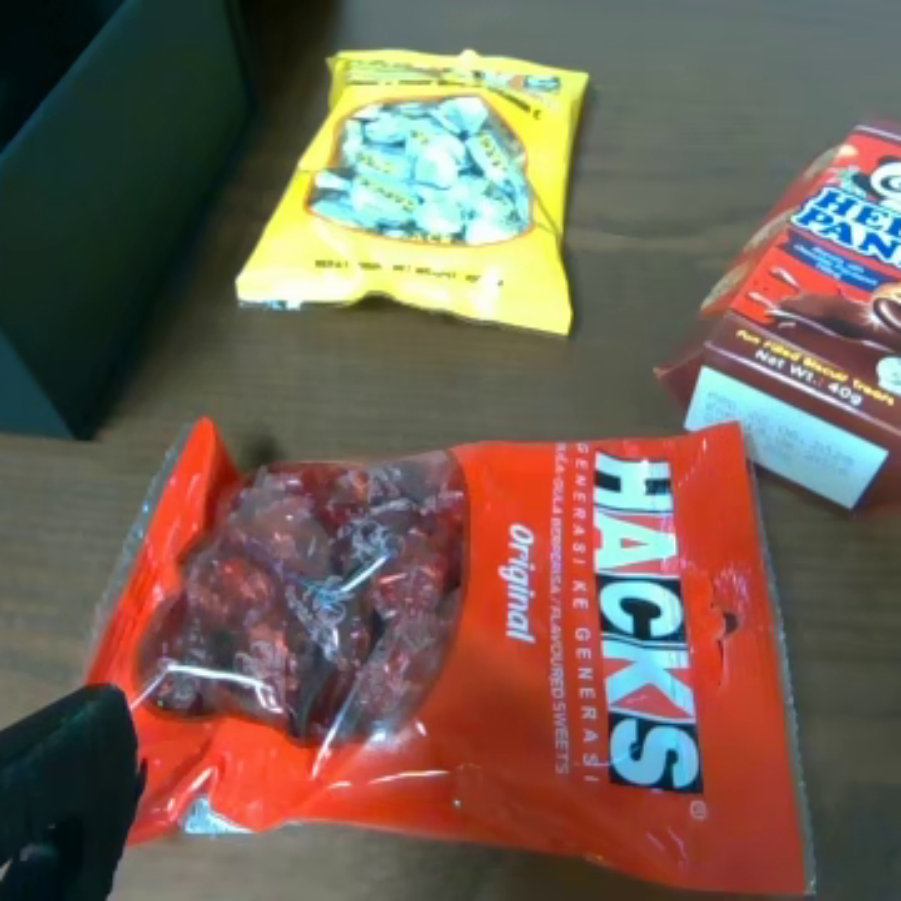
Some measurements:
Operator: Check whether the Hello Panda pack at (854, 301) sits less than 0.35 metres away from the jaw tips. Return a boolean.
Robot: true
